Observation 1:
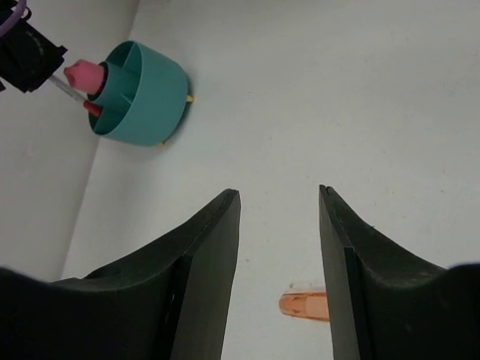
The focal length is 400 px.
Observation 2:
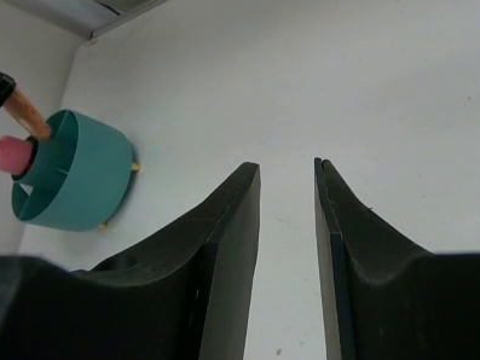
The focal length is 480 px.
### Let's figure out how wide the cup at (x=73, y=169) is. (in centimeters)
12

